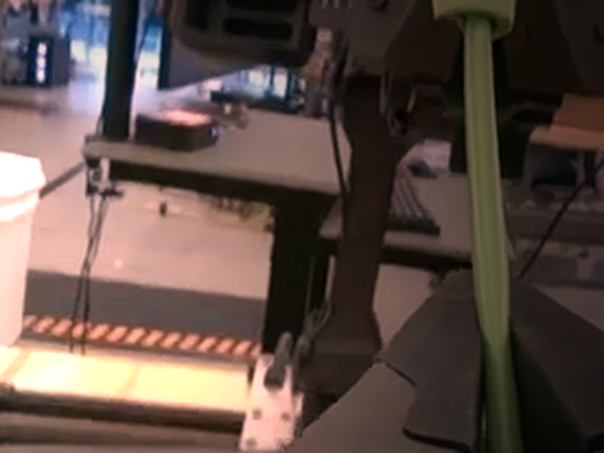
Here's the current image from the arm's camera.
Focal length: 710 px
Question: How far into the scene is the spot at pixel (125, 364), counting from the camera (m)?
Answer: 0.89

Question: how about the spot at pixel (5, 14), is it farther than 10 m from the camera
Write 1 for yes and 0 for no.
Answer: 0

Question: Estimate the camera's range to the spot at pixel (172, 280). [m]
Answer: 3.38

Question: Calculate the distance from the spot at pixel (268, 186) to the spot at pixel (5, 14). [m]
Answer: 4.90

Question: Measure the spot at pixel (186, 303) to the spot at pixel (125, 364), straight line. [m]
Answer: 2.30

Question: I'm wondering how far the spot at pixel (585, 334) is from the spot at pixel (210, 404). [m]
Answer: 0.79

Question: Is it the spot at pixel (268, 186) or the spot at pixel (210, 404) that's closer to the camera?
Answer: spot at pixel (210, 404)

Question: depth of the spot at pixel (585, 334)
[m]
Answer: 0.08

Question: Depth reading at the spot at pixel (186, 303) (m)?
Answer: 3.17

